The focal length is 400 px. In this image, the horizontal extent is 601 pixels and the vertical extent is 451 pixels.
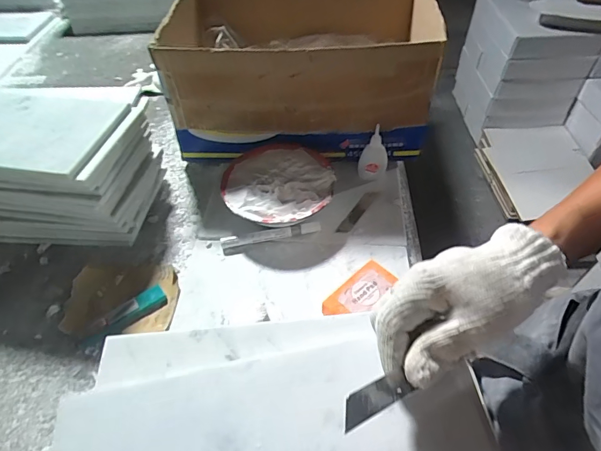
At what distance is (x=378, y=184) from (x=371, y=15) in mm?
360

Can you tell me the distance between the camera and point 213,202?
2.051 feet

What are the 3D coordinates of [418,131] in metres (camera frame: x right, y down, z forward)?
(0.189, -0.150, 0.646)

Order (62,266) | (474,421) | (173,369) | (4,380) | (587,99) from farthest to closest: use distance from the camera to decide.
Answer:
(587,99), (62,266), (4,380), (173,369), (474,421)

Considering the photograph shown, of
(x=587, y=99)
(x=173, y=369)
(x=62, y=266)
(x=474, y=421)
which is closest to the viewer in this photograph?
(x=474, y=421)

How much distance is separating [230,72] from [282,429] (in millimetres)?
460

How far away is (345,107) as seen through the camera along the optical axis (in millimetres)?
597

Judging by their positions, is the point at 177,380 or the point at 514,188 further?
the point at 514,188

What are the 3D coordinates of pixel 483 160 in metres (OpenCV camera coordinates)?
(0.732, -0.260, 1.610)

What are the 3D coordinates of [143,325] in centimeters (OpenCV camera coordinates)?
(-20.0, 12.7, 51.3)

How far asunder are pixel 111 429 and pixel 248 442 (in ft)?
0.342

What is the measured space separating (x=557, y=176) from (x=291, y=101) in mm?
1395

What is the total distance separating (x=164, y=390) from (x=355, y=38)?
0.728 m

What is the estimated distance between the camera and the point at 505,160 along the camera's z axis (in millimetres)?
1588

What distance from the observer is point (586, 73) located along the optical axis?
148.5cm

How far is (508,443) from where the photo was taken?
32.8 centimetres

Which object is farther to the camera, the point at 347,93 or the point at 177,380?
the point at 347,93

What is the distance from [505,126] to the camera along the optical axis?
1.621m

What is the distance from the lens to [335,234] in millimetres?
585

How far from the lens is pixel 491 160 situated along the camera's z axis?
159.5cm

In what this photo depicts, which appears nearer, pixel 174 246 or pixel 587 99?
pixel 174 246

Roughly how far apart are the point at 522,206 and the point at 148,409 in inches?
61.35

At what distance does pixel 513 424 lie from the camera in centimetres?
32.7
